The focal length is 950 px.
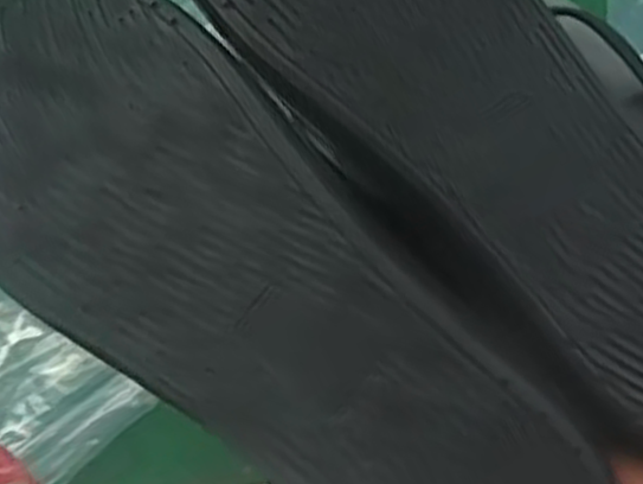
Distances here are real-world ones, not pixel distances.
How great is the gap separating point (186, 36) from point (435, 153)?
0.093m

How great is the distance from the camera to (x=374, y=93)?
1.062 feet

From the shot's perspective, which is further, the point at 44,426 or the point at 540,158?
the point at 44,426

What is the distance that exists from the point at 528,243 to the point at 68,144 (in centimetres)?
15.8

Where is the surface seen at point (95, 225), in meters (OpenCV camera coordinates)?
(-0.074, -0.006, 0.331)

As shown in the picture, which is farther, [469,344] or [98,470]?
[98,470]

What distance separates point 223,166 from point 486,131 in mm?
90

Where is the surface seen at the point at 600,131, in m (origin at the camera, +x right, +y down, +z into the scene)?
(0.099, -0.039, 0.327)

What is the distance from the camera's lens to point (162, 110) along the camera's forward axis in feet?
1.075

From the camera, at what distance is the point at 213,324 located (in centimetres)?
32.3

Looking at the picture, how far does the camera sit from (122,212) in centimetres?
33.0

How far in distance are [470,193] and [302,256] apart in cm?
6.0

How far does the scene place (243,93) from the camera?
0.323 metres

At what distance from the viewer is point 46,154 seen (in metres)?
0.334

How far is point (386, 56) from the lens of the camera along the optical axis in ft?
1.078

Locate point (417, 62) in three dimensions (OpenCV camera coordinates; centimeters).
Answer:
(3.4, -6.3, 33.0)

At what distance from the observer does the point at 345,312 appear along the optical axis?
1.025 feet

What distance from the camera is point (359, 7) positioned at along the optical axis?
0.332 metres

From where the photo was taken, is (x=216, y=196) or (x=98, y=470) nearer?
(x=216, y=196)

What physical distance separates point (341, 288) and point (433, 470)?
65mm

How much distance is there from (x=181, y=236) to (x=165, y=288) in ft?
0.059
